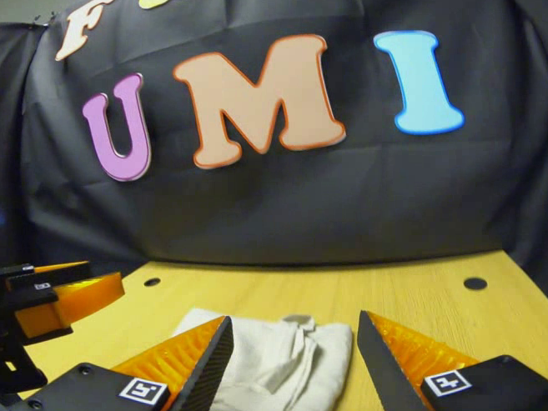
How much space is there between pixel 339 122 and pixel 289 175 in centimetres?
19.0

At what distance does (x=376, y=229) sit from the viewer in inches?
25.80

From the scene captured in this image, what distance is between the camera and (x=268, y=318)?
59.1 centimetres

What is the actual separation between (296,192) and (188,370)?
59.3cm

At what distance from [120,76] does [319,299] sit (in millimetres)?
926

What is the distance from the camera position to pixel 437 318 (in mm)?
429

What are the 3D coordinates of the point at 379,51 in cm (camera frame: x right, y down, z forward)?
(23.8, -41.1, 49.2)

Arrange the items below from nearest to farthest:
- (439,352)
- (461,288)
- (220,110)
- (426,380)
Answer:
1. (426,380)
2. (439,352)
3. (461,288)
4. (220,110)

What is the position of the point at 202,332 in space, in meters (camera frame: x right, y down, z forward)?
(-0.040, 0.078, 0.127)

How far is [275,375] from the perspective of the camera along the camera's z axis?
342 mm

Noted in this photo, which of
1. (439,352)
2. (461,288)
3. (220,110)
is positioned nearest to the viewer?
(439,352)

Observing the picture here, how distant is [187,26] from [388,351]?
84.4cm

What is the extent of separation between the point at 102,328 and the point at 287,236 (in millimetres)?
632

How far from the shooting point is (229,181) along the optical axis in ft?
2.323

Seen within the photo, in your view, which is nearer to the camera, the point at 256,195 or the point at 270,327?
the point at 270,327

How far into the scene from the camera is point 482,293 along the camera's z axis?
436 millimetres

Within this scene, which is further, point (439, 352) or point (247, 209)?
point (247, 209)

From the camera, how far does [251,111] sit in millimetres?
615

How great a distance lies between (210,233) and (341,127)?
505 millimetres

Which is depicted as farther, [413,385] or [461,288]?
[461,288]

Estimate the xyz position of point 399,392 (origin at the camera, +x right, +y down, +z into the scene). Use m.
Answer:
(0.047, 0.083, 0.071)

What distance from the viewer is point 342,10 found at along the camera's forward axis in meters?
0.472

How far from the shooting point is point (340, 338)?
1.433 ft
